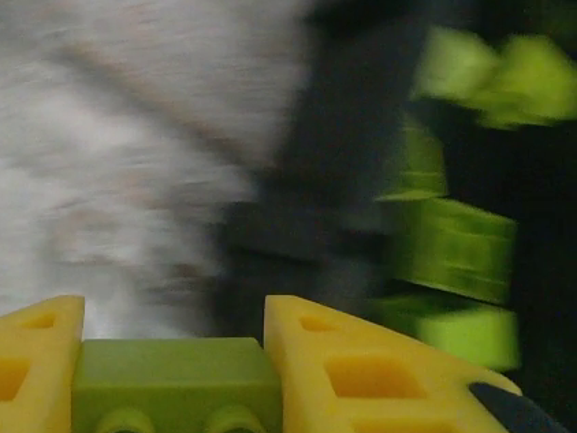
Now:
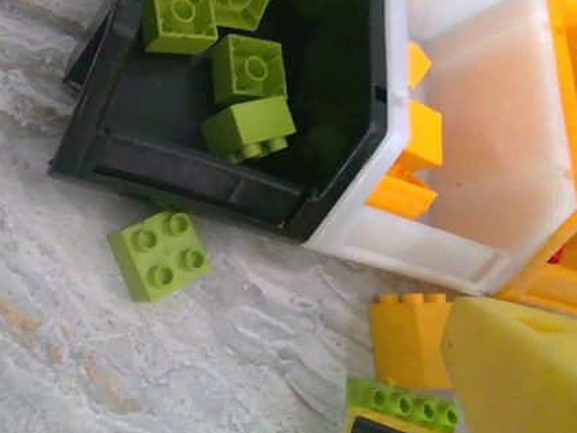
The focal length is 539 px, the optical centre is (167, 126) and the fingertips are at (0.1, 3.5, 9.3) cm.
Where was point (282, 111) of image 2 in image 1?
[501, 334]
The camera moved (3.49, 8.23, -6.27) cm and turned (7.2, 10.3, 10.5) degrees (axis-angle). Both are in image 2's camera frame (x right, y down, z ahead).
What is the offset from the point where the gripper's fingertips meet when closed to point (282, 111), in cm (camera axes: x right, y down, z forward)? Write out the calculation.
In image 1: (501, 334)
Lens distortion: small
With the camera's turn undone = (501, 334) rotated by (-7.2, -10.3, -10.5) degrees = (427, 337)
Parallax in y = 337 − 111 = 226 px
Pixels from centre = 337 − 126 = 211 px
Depth = (focal length × move down − pixels from centre × move ahead) / parallax = (539 × 8.23 − 211 × (-6.27)) / 226 = (4435.97 − (-1322.97)) / 226 = 5758.94 / 226 = 25.5 cm
Right of the camera = (x − centre x) × depth / focal length = (282 − 167) × 25.5 / 539 = 5.4 cm
Down from the camera = (y − centre y) × depth / focal length = (111 − 126) × 25.5 / 539 = -0.7 cm
Offset = (right, down, depth) − fingertips = (5.4, -0.7, 25.5) − (0.1, 3.5, 9.3) = (5.3, -4.2, 16.2) cm
Between the fingers? no
